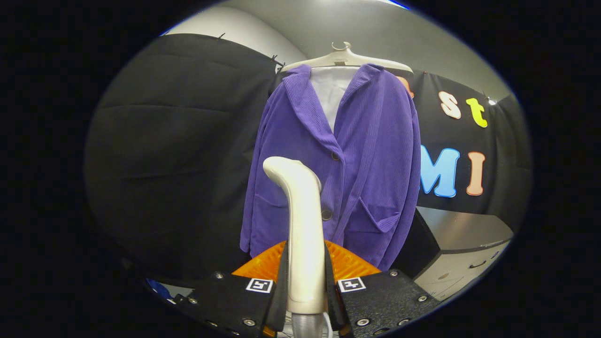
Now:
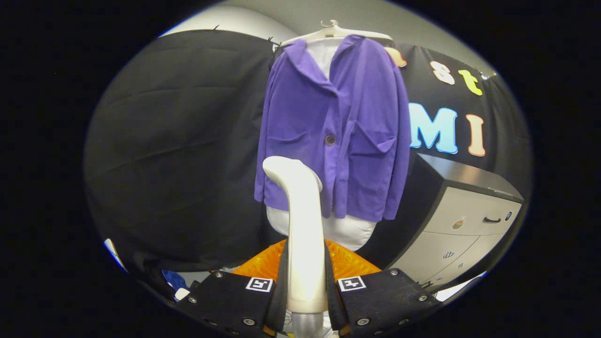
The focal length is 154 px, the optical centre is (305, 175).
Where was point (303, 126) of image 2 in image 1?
hidden
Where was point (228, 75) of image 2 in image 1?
[225, 98]
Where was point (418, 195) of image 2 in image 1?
[412, 254]
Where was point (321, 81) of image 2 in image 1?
[323, 133]
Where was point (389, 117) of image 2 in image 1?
[399, 186]
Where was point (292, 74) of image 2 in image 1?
[289, 117]
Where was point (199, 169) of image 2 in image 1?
[186, 198]
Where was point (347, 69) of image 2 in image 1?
[359, 117]
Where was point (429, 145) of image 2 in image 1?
[427, 190]
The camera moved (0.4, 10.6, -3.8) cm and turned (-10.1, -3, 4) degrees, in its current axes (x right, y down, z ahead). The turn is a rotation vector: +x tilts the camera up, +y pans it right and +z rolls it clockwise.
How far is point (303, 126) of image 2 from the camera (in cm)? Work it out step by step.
In image 1: hidden, so can't triangulate
Estimated depth ≈ 35.0 cm
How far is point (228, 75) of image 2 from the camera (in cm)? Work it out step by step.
In image 1: (225, 98)
Lens distortion: too large to triangulate
Estimated depth ≈ 64.8 cm
